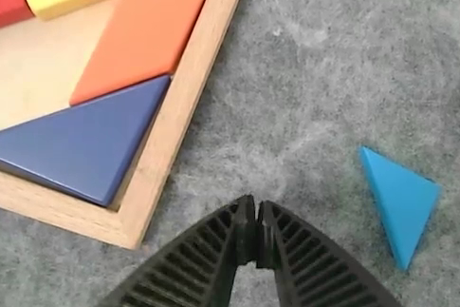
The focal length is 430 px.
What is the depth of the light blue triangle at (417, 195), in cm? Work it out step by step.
Actual span ≈ 2.6 cm
Opposite edges: (377, 210), (439, 188)
Apparent span = √((439 − 377)² + (210 − 188)²) = 66 px
Depth = focal length × actual span / apparent span = 430 × 2.6 / 66 = 16.9 cm
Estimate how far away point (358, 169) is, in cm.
16.7
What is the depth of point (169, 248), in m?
0.102
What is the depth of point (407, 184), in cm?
16.4
